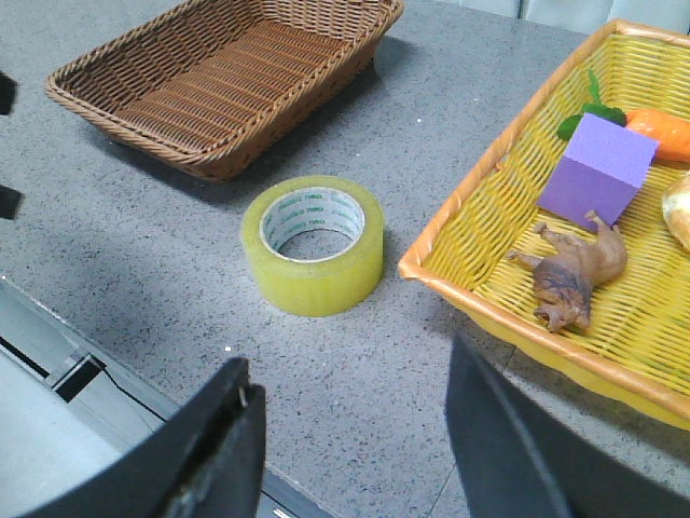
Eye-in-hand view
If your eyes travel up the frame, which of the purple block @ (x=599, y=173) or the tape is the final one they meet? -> the purple block
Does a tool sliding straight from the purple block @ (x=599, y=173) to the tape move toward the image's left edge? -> yes
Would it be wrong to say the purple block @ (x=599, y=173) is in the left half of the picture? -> yes
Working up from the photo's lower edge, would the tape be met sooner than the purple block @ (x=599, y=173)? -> yes
